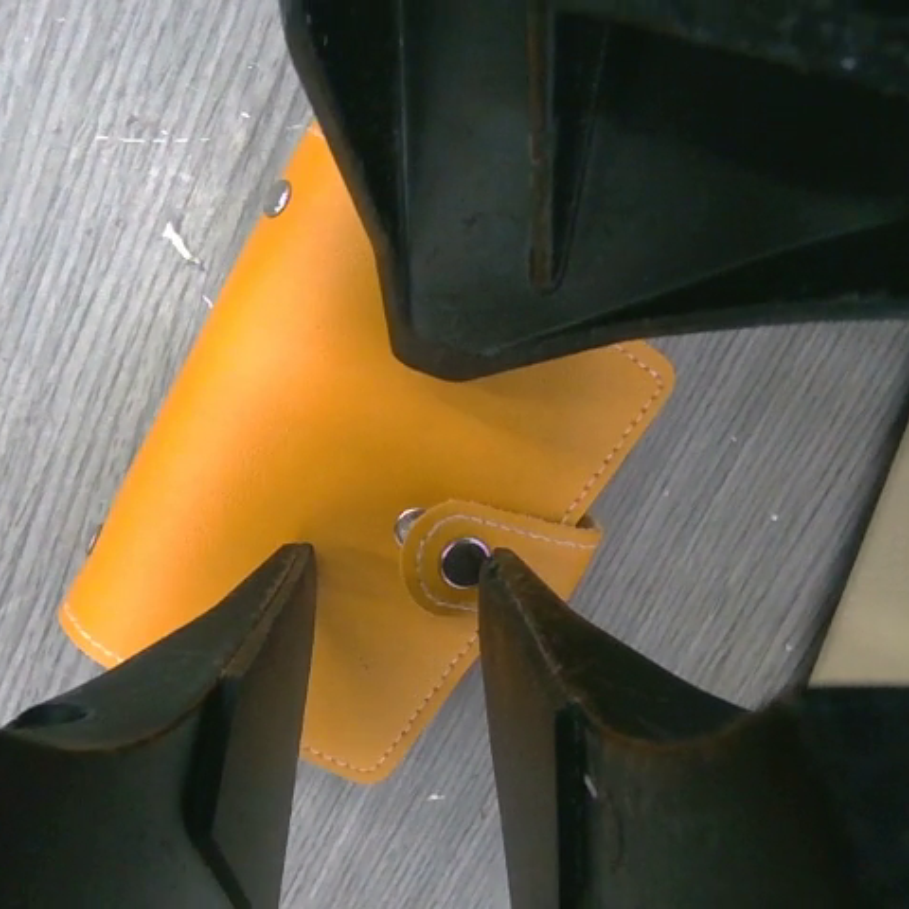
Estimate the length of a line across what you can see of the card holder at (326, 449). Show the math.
Real size ≈ 8.2 cm
Opposite edges: (176, 378), (574, 586)
Apparent size = √((574 - 176)² + (586 - 378)²) = 449 px
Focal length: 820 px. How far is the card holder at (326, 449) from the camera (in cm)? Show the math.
Distance = focal length × real size / apparent size = 820 × 8.2 / 449 = 15.0 cm
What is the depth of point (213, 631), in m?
0.10
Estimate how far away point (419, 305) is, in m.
0.12
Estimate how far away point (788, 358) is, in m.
0.17
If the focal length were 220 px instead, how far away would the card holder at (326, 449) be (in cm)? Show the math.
Distance = focal length × real size / apparent size = 220 × 8.2 / 449 = 4.0 cm
